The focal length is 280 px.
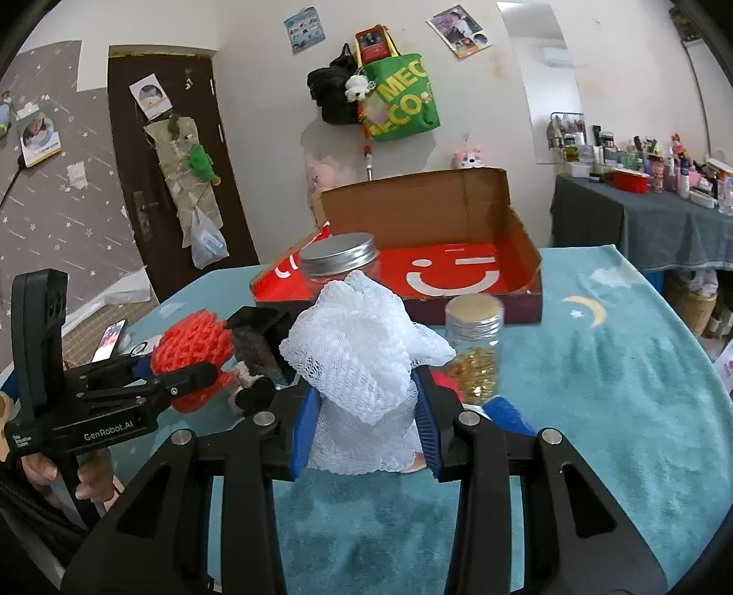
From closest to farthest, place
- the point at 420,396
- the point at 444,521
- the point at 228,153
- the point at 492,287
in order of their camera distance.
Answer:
the point at 420,396 < the point at 444,521 < the point at 492,287 < the point at 228,153

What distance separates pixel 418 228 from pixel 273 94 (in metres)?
1.413

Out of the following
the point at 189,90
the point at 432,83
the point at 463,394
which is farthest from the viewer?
the point at 189,90

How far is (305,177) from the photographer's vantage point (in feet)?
4.825

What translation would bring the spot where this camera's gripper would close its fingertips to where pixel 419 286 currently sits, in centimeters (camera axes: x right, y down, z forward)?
(7.4, -4.4, 24.9)

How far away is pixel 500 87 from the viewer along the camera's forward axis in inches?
36.09

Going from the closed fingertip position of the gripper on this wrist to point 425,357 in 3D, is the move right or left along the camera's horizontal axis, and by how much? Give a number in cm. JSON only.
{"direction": "right", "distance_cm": 2.3}

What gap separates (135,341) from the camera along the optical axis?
0.415 meters

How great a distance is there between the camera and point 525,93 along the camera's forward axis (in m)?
0.883

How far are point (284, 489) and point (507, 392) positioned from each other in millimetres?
182

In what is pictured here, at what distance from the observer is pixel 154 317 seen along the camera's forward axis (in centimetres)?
50.7

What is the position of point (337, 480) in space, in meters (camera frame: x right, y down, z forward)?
(-0.018, 0.127, 0.159)

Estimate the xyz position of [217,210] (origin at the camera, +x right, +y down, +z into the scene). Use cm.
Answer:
(-87.1, -48.6, 147.0)

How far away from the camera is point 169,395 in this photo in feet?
0.440

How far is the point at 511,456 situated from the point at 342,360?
0.215ft

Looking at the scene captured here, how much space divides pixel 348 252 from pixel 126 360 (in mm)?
206

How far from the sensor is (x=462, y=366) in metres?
0.185

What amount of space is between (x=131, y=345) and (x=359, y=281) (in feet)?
1.736

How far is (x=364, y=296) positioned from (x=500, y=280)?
29.1 centimetres

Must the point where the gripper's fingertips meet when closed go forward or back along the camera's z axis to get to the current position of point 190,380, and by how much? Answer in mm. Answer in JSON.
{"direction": "forward", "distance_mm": 22}

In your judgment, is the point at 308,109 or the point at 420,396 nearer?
the point at 420,396

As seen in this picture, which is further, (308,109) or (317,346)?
(308,109)

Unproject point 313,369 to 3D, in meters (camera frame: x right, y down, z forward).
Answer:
(-0.018, 0.028, 0.099)

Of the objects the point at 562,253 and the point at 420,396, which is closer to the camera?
the point at 420,396

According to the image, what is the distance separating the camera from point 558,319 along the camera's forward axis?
25.2 cm

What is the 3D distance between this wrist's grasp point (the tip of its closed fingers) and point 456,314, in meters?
0.078

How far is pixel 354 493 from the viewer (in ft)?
0.487
